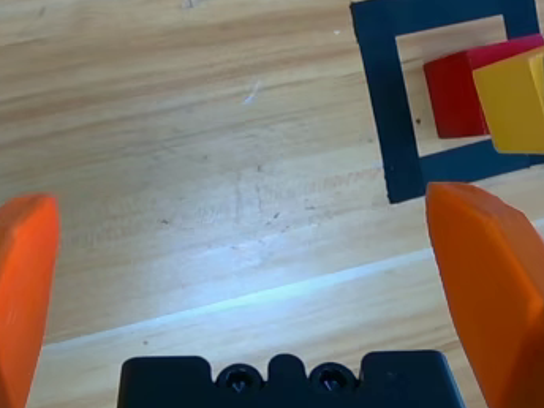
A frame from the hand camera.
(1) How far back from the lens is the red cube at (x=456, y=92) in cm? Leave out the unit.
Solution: 30.9
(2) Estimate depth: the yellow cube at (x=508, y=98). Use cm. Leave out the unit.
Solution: 27.1
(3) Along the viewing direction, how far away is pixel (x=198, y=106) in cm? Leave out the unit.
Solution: 29.6
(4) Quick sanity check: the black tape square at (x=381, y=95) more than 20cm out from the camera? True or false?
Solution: True.
